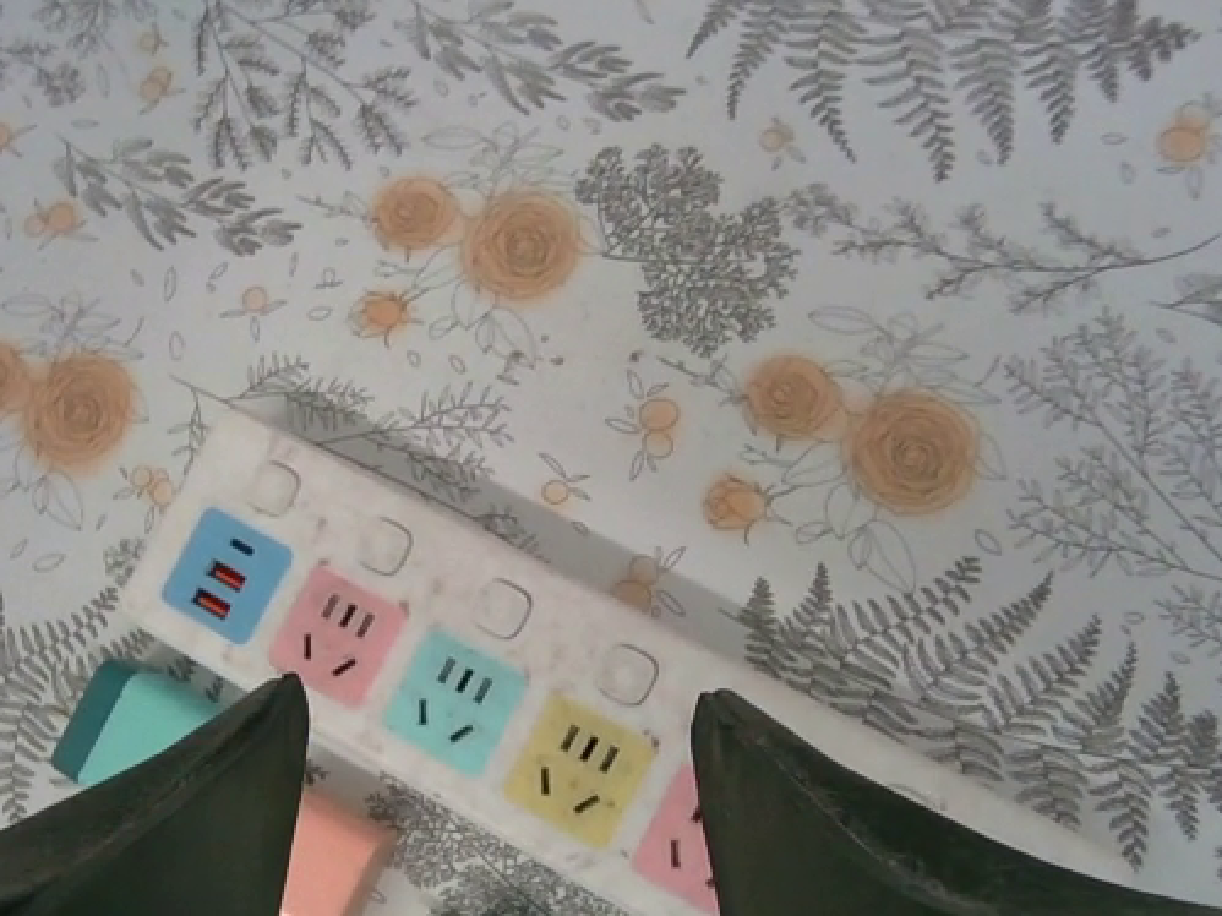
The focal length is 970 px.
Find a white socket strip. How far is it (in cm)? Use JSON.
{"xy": [459, 525], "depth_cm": 29.4}
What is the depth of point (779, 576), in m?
0.306
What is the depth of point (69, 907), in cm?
7.2
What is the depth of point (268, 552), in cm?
30.3
